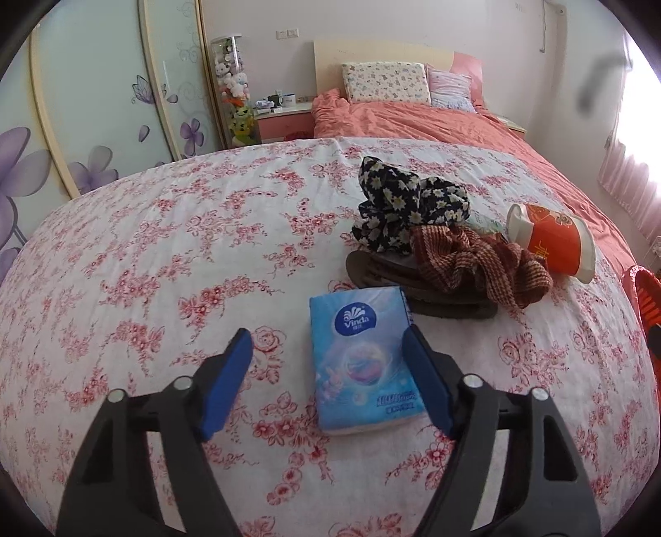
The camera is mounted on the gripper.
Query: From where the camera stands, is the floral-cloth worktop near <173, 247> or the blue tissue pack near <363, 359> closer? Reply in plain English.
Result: Of the blue tissue pack near <363, 359> and the floral-cloth worktop near <173, 247>, the one nearer the lens is the blue tissue pack.
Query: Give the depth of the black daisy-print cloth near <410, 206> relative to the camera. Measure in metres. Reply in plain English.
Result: The depth of the black daisy-print cloth near <410, 206> is 0.142 metres.
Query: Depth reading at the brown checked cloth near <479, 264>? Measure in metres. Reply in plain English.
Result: The brown checked cloth near <479, 264> is at a depth of 0.113 metres.
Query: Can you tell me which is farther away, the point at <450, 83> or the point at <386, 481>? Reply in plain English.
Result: Ranking the point at <450, 83> and the point at <386, 481> by depth, the farther comes out as the point at <450, 83>.
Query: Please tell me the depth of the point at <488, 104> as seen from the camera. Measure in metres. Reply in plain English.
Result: From where the picture was taken, the point at <488, 104> is about 1.744 metres away.
